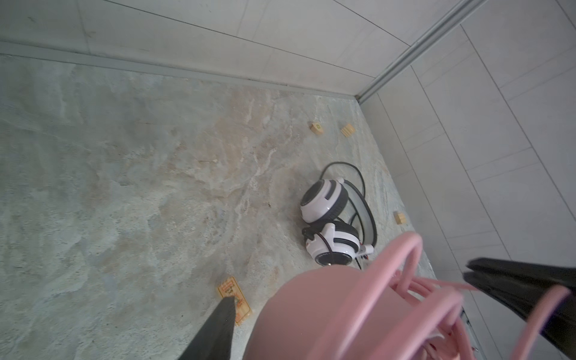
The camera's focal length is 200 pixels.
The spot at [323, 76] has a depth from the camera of 617 millimetres.
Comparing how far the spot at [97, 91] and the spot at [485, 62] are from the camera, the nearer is the spot at [97, 91].
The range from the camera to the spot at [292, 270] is 383 millimetres.
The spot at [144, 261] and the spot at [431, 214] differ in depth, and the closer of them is the spot at [144, 261].
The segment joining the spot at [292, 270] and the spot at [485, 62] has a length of 713 millimetres.
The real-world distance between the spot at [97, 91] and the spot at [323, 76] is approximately 549 millimetres.
